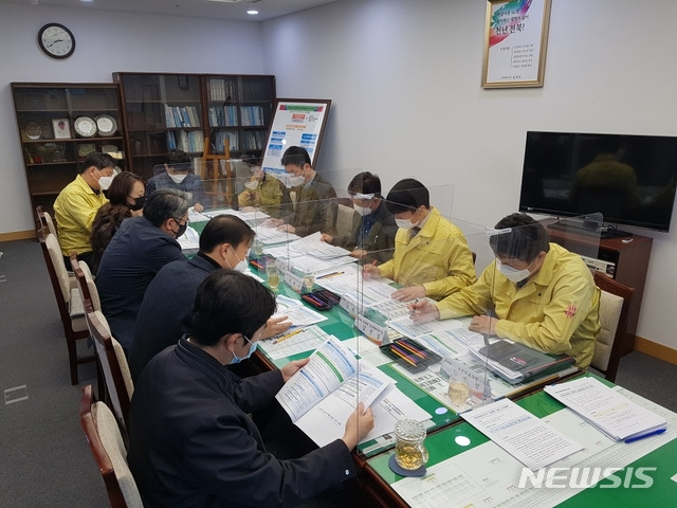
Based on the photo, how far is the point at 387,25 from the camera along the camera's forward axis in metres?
4.77

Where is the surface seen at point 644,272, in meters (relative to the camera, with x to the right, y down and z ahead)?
(1.97, 0.12, 3.10)

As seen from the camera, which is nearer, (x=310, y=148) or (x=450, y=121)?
(x=450, y=121)

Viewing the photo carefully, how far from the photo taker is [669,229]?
293 cm

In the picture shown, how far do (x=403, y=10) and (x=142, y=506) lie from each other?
4.63 meters

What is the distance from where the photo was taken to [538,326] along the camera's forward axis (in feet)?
5.82

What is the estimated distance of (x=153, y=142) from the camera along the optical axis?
625 centimetres

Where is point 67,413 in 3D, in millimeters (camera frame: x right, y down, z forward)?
(-1485, 871, 2637)

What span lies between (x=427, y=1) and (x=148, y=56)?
3796 millimetres

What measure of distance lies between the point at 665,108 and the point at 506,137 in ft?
3.70

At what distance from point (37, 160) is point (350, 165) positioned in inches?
146

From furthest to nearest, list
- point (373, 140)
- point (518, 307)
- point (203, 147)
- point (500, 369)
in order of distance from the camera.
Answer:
point (203, 147)
point (373, 140)
point (518, 307)
point (500, 369)

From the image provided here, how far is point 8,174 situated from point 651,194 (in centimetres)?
656

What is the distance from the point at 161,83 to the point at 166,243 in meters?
4.58

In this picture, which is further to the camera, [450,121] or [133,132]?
[133,132]

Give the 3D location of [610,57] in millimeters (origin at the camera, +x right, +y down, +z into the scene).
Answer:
(1742, -1255, 3082)

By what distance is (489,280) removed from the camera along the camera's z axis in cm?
206

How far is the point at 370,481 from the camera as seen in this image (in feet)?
4.02

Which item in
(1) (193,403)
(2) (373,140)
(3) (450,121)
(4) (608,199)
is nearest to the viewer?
(1) (193,403)

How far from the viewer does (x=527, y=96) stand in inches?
142

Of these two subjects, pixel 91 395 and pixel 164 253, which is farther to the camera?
pixel 164 253

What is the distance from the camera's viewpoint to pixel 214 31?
258 inches

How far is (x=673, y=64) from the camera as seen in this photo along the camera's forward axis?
280 centimetres
